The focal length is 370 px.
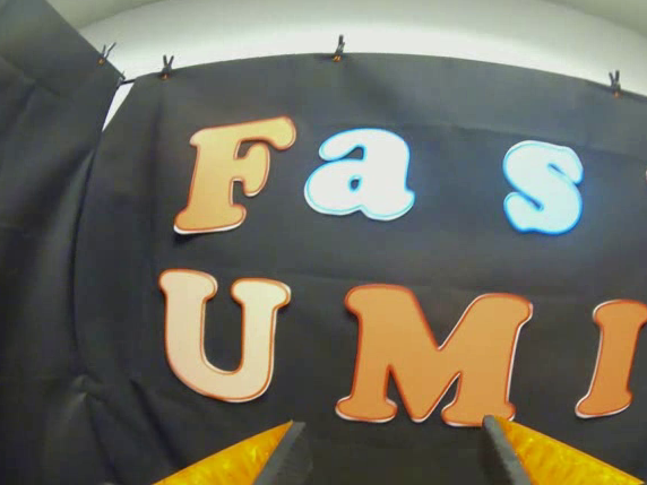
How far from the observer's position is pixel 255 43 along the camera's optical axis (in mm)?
879

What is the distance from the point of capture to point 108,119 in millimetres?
879

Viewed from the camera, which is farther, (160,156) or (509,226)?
(160,156)

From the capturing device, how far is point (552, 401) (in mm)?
468

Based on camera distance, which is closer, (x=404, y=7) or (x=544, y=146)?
(x=544, y=146)

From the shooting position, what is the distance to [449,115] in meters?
0.619

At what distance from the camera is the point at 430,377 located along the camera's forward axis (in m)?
0.551

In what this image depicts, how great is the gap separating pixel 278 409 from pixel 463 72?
87.0 cm

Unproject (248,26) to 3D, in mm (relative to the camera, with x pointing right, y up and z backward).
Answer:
(-265, 752, -901)

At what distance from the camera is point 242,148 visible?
2.389 ft

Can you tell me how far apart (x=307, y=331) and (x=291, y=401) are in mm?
170

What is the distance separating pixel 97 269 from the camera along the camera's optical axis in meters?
0.759

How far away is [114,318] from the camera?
750mm

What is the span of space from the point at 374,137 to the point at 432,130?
0.110 m

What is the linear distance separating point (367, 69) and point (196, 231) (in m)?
0.518

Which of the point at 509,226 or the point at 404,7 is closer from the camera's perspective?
the point at 509,226

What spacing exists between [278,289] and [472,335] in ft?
1.152

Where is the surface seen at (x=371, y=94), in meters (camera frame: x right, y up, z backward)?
(0.087, 0.345, -0.671)

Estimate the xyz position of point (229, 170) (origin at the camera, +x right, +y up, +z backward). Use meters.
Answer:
(-0.200, 0.170, -0.715)

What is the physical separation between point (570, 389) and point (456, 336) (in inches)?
9.43

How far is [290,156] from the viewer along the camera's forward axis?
699 mm
